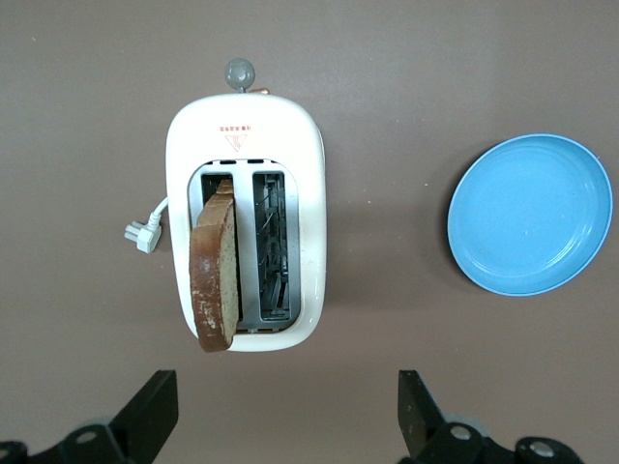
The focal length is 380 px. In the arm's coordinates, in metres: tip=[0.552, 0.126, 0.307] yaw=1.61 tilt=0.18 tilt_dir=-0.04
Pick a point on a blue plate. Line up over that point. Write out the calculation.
Blue plate: pixel (532, 207)
Going straight down, the gripper lands at: (302, 261)
Gap right in the picture ≈ 0.281 m
Gap up in the picture ≈ 0.011 m
Picture right, in the arm's axes = (cos(yaw), sin(yaw)) = (cos(1.61), sin(1.61)) = (-0.039, 0.999)
Picture up, in the arm's axes = (-sin(yaw), cos(yaw)) = (-0.999, -0.039)
Move = gap right × picture right + gap up × picture up = 0.281 × (-0.039, 0.999) + 0.011 × (-0.999, -0.039) = (-0.022, 0.280) m
Goal = tip + move = (0.552, 0.126) + (-0.022, 0.280) = (0.530, 0.406) m
Length of the move = √((-0.022)² + 0.280²) = 0.281 m
Lined up already (within 0.02 m)? 0.281 ≥ 0.02, so no
